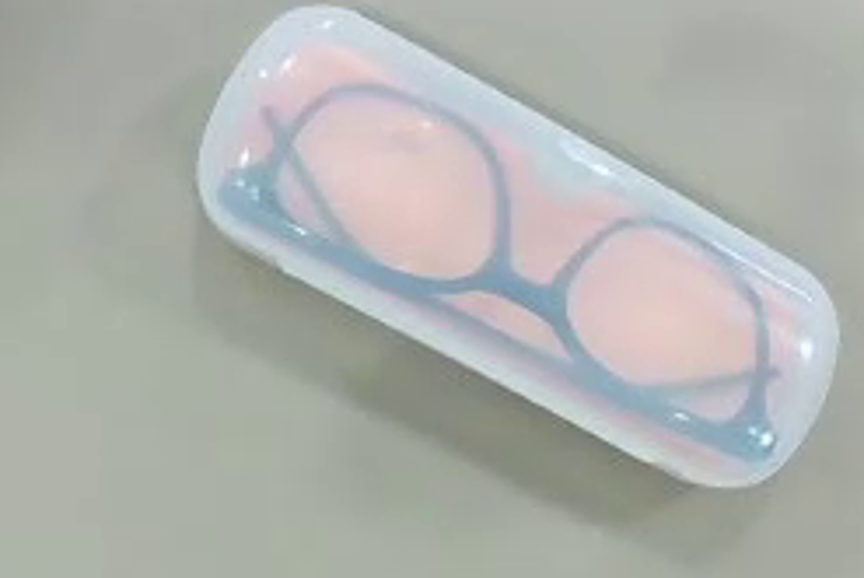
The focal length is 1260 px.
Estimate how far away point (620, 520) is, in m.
0.32
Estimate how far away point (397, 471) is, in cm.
31.2
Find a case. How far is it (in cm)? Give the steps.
Position in the image: (512, 243)
Edges: (224, 91), (820, 409)
Span in pixels = √((820 − 224)² + (409 − 91)²) = 676 px
Physical span ≈ 16.1 cm
Distance = focal length × physical span ÷ span in pixels = 1260 × 16.1 ÷ 676 = 30.0 cm
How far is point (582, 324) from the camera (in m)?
0.30
